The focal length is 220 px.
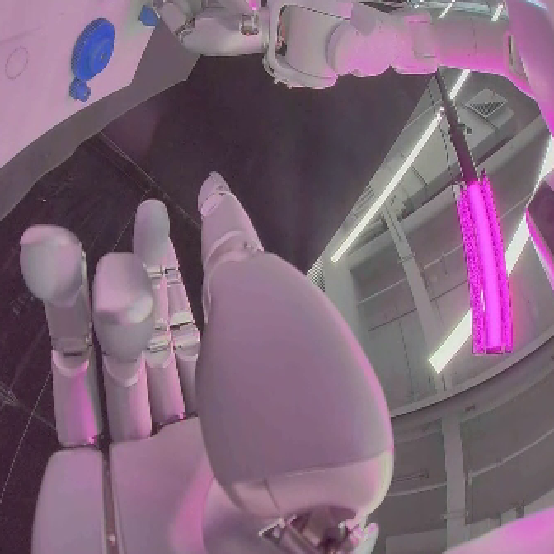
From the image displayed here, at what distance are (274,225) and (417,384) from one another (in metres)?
2.090

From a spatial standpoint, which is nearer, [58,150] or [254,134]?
[58,150]

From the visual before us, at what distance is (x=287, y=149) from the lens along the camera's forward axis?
3.638 feet

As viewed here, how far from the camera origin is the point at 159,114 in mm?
772

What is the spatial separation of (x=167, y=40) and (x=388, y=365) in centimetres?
287.4

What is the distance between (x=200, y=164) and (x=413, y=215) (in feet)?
10.026

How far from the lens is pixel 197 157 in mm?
947

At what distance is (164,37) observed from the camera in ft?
0.908

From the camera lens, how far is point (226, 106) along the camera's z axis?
897 millimetres

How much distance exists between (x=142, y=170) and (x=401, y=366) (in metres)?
2.784

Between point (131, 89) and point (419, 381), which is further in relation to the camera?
point (419, 381)

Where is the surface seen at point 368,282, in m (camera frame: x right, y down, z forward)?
(1.262, 0.059, 2.990)

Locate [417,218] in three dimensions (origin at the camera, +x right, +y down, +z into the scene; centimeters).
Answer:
(200.5, -64.3, 284.5)

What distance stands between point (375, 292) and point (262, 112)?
248.7 cm

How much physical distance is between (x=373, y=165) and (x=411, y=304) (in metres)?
1.855

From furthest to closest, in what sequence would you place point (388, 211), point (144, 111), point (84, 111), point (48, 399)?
point (388, 211)
point (144, 111)
point (48, 399)
point (84, 111)

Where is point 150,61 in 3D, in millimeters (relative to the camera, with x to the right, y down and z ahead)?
(-216, -332, 298)

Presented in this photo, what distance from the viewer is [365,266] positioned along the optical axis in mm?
3082

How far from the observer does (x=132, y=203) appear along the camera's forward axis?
0.683 m

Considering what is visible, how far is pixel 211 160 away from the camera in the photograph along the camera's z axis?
983 mm

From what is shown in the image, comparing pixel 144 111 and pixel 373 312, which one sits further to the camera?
pixel 373 312

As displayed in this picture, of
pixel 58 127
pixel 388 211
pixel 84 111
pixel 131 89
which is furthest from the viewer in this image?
pixel 388 211

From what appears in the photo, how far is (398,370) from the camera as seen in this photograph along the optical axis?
91.83 inches
